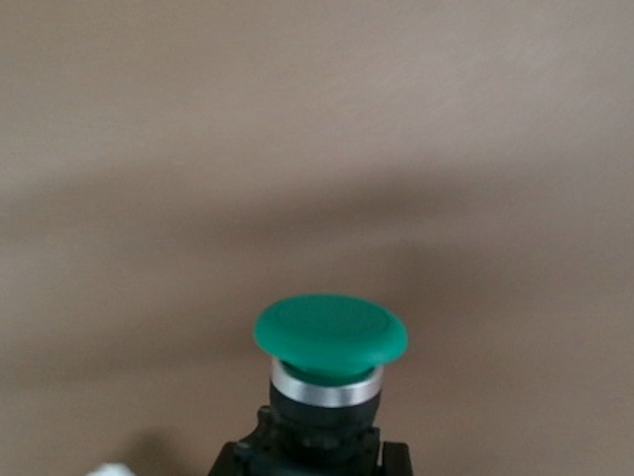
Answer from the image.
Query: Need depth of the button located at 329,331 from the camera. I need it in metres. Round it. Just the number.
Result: 0.14
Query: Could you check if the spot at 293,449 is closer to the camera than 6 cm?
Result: no
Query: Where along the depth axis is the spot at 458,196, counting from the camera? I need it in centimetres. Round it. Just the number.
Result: 35
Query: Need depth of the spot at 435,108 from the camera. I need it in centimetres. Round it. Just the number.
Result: 34
